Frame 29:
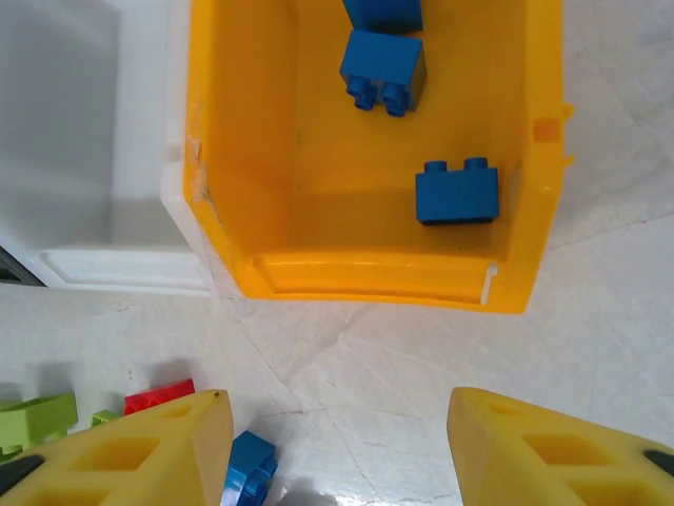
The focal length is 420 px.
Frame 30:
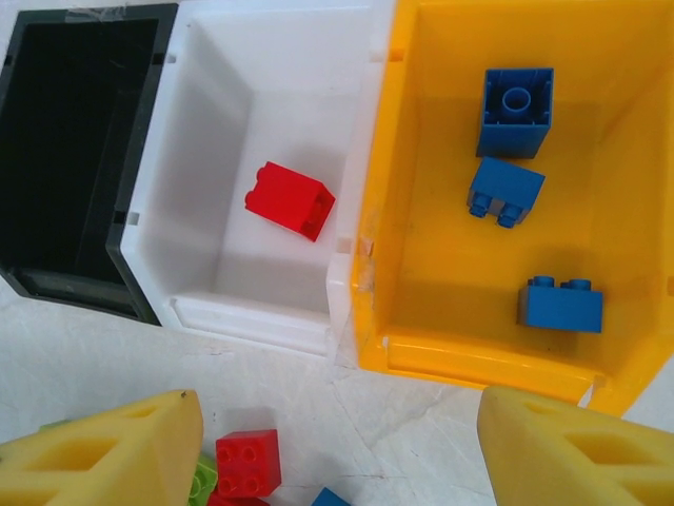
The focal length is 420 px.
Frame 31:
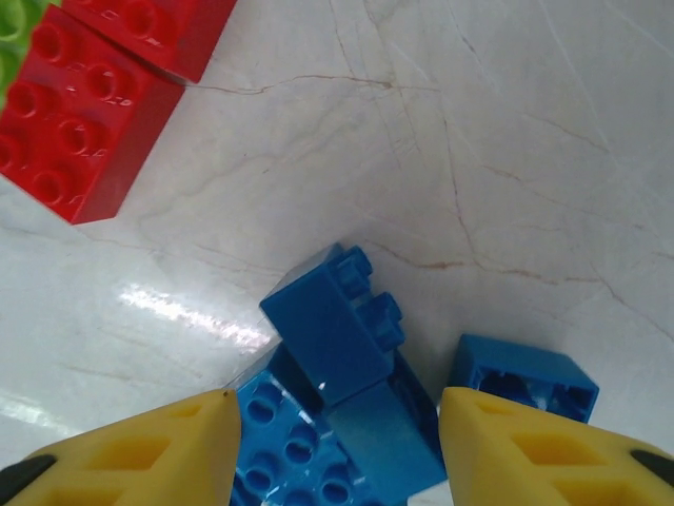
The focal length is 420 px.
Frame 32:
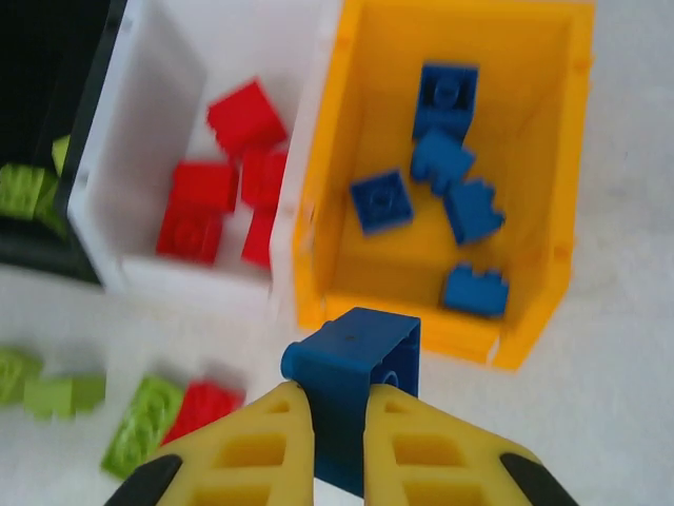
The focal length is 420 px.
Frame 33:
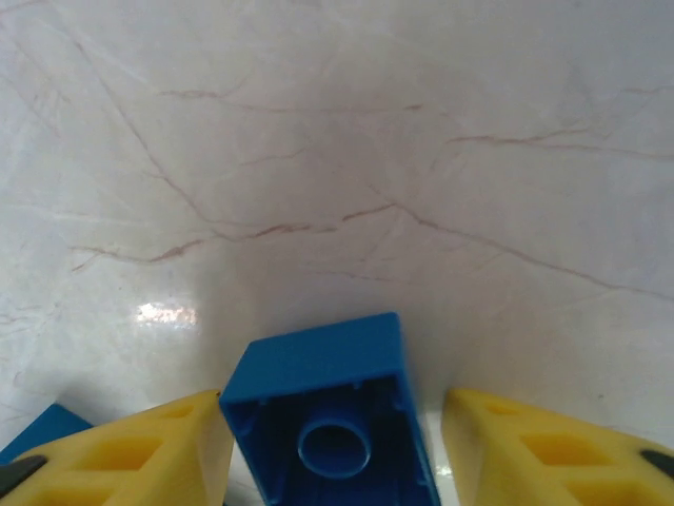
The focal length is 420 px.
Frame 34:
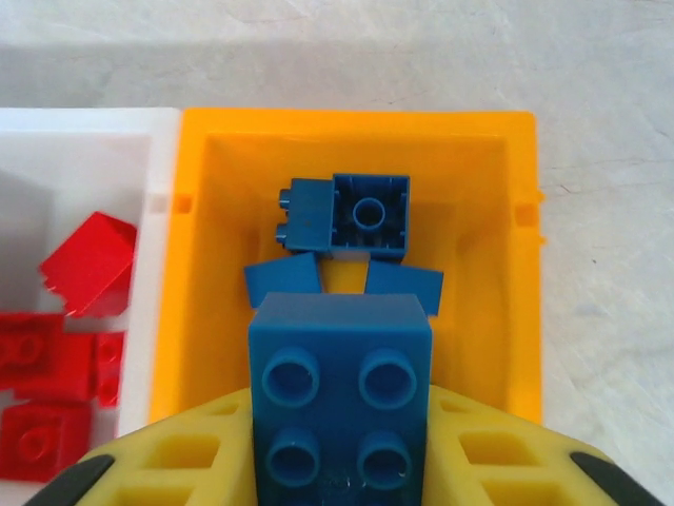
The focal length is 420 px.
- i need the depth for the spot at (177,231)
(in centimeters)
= 13.7
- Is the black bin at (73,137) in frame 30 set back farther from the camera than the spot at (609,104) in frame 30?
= Yes
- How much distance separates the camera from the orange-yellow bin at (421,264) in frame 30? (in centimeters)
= 24.1
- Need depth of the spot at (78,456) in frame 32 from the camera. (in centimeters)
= 27.0
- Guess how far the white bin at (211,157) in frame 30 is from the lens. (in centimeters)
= 25.4
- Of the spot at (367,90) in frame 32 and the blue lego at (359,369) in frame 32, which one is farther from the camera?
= spot at (367,90) in frame 32
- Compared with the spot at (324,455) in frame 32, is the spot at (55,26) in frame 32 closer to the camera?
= No
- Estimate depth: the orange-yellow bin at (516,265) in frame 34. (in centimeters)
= 12.8
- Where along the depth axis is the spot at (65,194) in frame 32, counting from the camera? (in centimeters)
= 21.3
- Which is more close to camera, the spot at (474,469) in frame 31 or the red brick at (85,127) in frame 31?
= spot at (474,469) in frame 31
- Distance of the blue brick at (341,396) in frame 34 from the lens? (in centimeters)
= 7.0
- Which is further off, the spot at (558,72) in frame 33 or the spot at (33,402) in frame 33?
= spot at (33,402) in frame 33
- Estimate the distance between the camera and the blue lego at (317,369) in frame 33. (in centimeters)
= 7.2
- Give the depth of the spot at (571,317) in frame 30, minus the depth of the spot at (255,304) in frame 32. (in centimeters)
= -4.0
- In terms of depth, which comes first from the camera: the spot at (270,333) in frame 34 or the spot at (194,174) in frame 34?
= spot at (270,333) in frame 34
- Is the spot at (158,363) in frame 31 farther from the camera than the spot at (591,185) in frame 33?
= Yes
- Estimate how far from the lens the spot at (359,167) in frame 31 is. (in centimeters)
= 12.0
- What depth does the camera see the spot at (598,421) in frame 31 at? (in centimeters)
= 12.7
